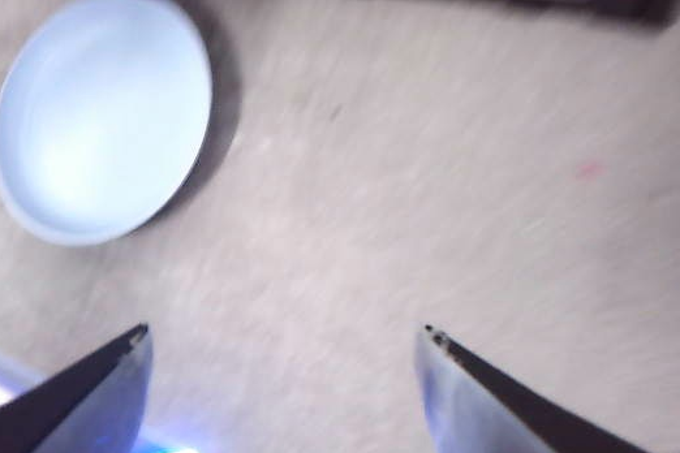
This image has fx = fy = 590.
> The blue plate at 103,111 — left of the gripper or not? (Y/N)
Y
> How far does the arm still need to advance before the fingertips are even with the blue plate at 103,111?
0.365 m along the approach axis.
